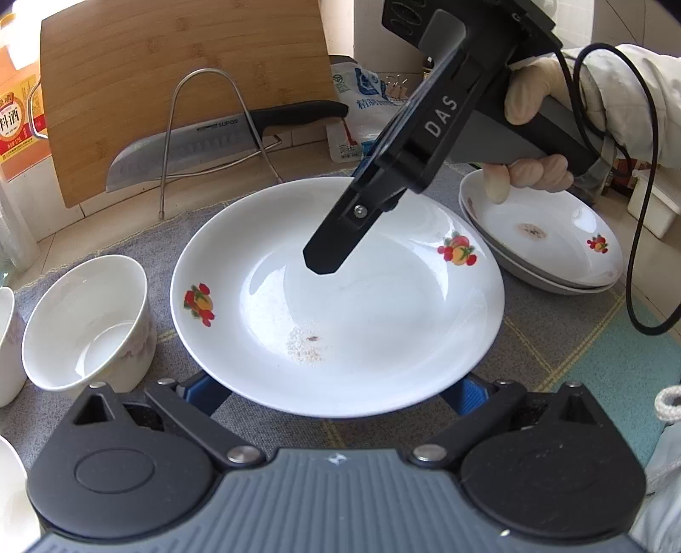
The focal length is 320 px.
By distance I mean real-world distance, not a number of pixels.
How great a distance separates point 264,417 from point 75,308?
6.63 inches

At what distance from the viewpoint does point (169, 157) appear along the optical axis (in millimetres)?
291

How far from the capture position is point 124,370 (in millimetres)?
149

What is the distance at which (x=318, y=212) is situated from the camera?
0.218m

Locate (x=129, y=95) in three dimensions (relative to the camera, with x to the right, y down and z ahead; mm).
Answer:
(-223, -204, 240)

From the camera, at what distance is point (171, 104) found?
0.253m

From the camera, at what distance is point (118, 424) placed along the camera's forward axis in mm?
61

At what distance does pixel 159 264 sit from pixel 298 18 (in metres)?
0.337

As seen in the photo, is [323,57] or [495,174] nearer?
[495,174]

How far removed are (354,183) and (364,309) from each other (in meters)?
0.075

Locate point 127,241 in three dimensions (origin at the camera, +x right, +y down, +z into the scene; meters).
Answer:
(-0.227, -0.047, 0.287)

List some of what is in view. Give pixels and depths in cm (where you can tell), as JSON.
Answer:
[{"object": "plate", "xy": [341, 294], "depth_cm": 18.3}, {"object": "wooden cutting board", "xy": [183, 55], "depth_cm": 25.1}, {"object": "knife", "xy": [183, 147], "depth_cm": 29.2}, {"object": "wire rack", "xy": [204, 128]}]

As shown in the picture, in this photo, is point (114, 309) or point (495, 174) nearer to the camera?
point (495, 174)

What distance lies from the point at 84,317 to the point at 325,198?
0.683 feet

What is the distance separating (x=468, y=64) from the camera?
102 millimetres

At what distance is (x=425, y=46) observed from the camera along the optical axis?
0.151 meters

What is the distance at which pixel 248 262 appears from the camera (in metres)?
0.192
